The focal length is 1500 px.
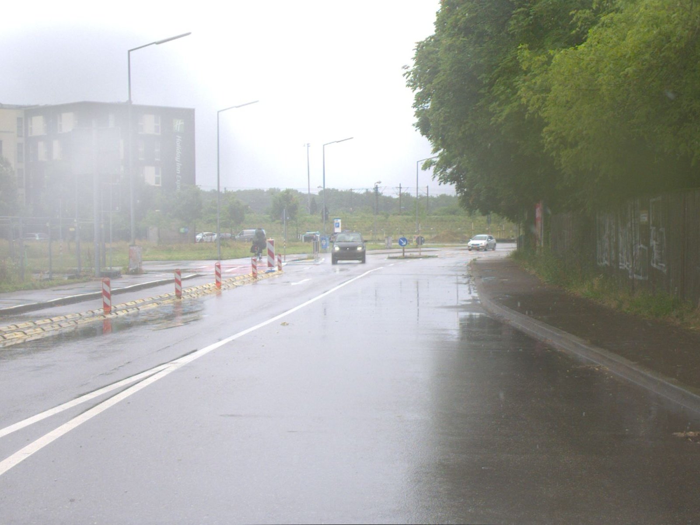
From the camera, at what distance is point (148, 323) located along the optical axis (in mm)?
28730

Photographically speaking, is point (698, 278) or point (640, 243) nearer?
point (698, 278)

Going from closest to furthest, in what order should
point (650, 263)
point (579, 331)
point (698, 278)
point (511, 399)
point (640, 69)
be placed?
point (640, 69), point (579, 331), point (698, 278), point (650, 263), point (511, 399)

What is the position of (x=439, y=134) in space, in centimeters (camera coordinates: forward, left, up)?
(3898, -233, 332)

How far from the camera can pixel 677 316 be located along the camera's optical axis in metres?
23.3

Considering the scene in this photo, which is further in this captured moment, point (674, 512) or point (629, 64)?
point (629, 64)

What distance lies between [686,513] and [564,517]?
75 cm

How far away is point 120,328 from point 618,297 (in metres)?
9.46

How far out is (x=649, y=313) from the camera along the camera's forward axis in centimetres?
2486

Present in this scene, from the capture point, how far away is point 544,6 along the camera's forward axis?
84.7ft

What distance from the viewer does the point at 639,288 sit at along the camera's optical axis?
90.8 feet

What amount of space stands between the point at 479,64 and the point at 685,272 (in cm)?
493

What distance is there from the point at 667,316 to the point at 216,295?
710 inches

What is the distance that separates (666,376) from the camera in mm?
15061

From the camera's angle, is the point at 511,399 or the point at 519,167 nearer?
the point at 519,167

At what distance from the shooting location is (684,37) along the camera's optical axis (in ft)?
47.7

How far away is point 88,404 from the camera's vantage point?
1314 cm

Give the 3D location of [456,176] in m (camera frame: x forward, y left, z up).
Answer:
(69.94, -4.96, 3.98)

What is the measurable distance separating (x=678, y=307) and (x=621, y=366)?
646cm

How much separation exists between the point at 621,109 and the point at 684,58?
1.27 m

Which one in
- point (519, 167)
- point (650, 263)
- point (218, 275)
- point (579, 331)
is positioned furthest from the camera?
point (218, 275)

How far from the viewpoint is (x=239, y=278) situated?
156 feet

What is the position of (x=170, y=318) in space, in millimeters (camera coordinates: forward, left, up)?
(33443, 4004, -1243)
